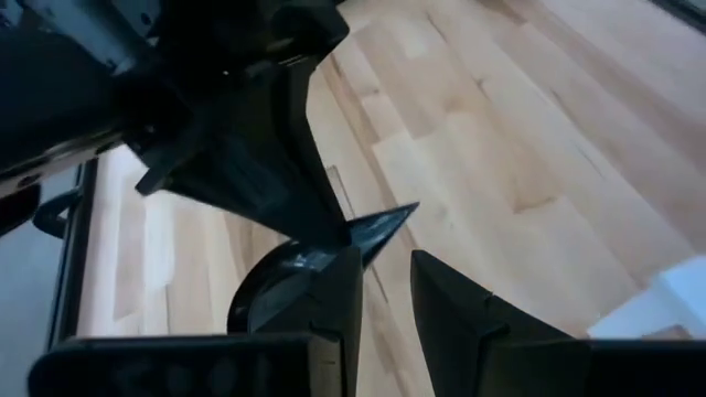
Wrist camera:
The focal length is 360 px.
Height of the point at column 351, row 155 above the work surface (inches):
0.0
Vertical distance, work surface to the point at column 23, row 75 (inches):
11.0
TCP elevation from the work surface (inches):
7.9
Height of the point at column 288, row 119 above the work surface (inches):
8.2
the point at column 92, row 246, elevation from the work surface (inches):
0.0
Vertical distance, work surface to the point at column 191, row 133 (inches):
9.5
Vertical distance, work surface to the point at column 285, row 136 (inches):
8.1
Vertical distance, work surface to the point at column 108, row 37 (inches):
10.4
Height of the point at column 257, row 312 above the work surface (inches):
6.8
